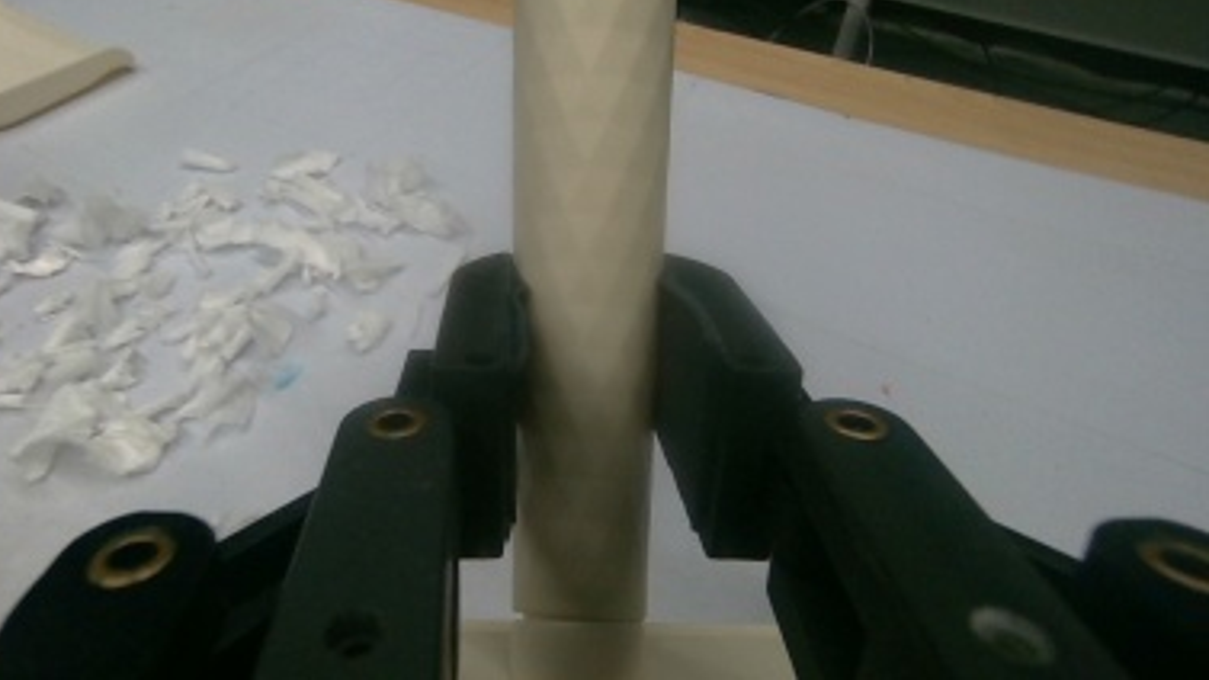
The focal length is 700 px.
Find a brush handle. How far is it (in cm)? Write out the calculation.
Location: (594, 232)
Endpoints: (517, 266), (659, 266)
Size in the image = 659 - 517 = 142 px
True size ≈ 1.9 cm
Depth = focal length · true size / size in the image = 700 · 1.9 / 142 = 9.4 cm
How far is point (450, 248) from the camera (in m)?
0.293
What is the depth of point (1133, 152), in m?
0.354
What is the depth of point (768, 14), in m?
1.638
